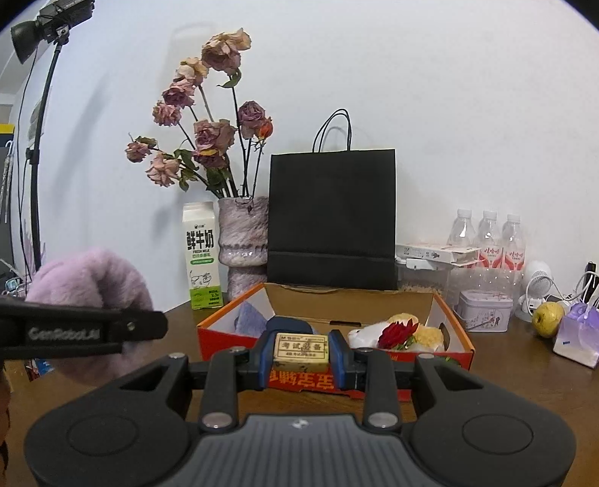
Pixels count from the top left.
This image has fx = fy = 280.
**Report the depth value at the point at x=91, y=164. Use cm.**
Its depth is about 90.0 centimeters.

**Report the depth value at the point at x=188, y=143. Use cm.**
Its depth is about 73.8 centimeters.

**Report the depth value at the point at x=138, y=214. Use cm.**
Its depth is about 83.0 centimeters.

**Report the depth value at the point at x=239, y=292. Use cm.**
Its depth is about 60.3 centimeters.

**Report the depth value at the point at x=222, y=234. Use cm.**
Its depth is about 58.9 centimeters.

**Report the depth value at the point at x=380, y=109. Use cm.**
Its depth is about 57.4 centimeters.

